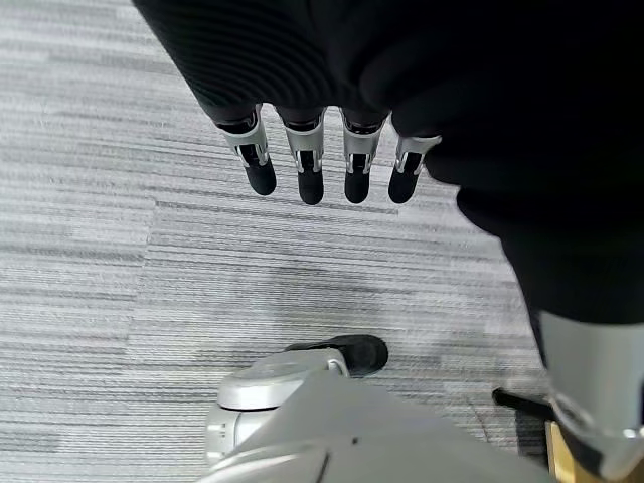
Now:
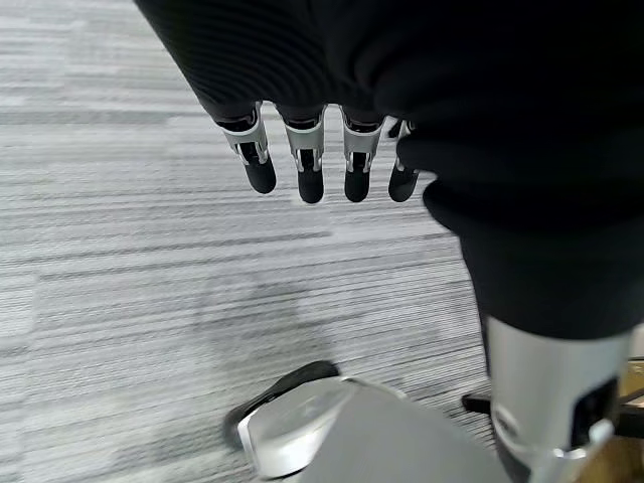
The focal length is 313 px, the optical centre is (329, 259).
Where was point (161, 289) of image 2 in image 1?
[248, 231]
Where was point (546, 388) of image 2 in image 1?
on the gripper
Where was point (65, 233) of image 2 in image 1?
[181, 171]
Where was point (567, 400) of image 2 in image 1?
on the gripper
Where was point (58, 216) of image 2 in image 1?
[177, 156]
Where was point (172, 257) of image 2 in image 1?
[260, 206]
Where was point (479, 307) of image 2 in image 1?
on the gripper
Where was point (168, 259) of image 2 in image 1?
[257, 207]
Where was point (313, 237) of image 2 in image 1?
[380, 212]
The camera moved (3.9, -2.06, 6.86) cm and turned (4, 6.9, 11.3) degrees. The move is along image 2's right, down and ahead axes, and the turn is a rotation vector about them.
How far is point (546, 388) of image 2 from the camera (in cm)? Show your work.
Match in image 1: it moves with the camera, so can't triangulate
Depth by eye: about 6.7 cm
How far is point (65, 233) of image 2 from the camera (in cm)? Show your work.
Match in image 1: (181, 171)
Lens distortion: small
Without the rotation = (181, 171) rotated by (-4, -6.9, -11.3) degrees = (121, 225)
Parallax in x = 121 - 65 = 56 px
Pixels from centre = 121 - 329 = -208 px
Depth = (focal length * move right - pixels from centre * move ahead) / parallax = (313 * 3.9 - (-208) * 6.86) / 56 = (1220.7 - (-1426.88)) / 56 = 2647.58 / 56 = 47.3 cm
